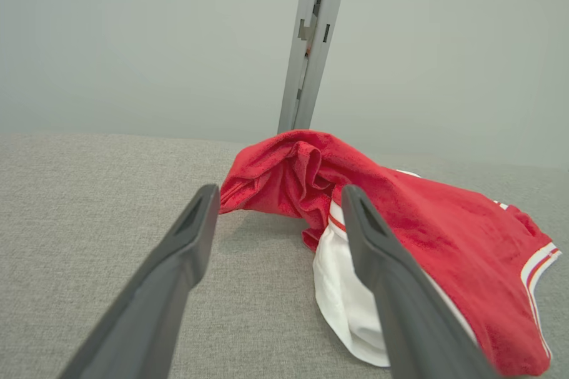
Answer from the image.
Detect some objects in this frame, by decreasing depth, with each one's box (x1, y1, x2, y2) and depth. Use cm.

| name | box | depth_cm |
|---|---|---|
| folded red cloth | [220, 130, 560, 376] | 21.6 |
| red and white shirt | [313, 202, 561, 367] | 19.3 |

